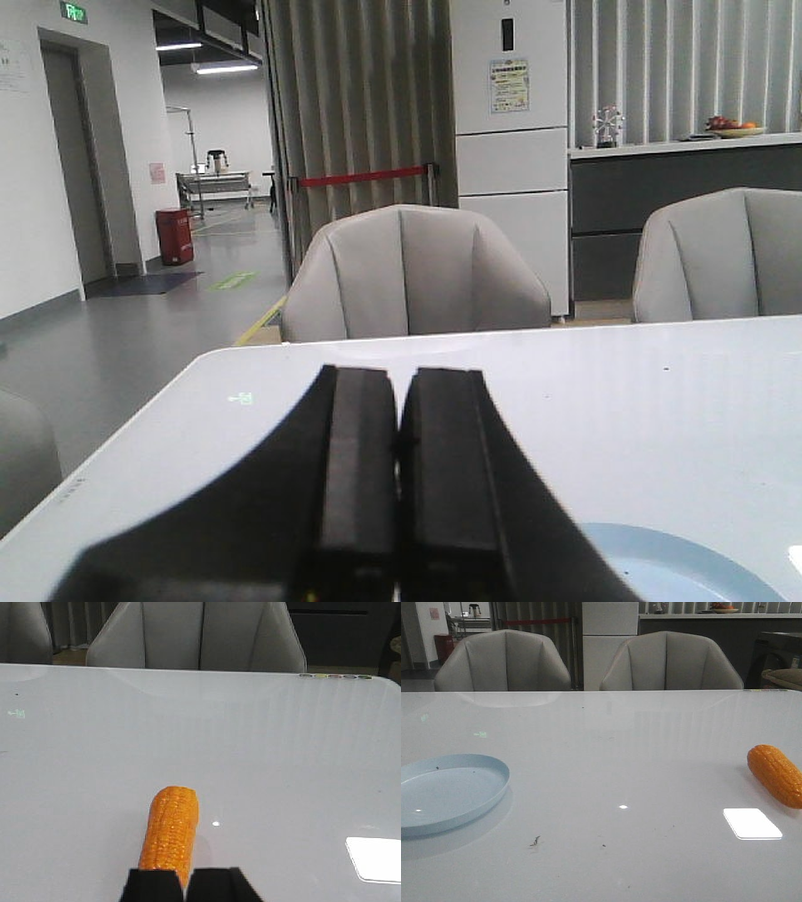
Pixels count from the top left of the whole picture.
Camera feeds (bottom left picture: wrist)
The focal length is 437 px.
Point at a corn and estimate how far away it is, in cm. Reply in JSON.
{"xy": [170, 828], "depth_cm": 34.3}
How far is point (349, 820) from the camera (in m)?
0.436
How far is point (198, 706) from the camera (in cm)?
70.7
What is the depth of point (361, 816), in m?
0.443
